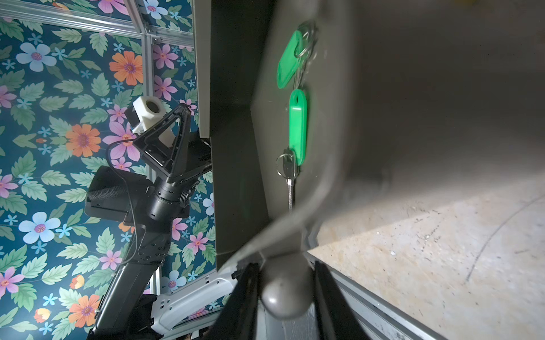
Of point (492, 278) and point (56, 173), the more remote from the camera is point (56, 173).
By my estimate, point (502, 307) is 15.7 centimeters from the camera.
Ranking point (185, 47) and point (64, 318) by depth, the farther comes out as point (185, 47).
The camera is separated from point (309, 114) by 10.7 centimeters.
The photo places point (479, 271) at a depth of 17.0 centimeters.
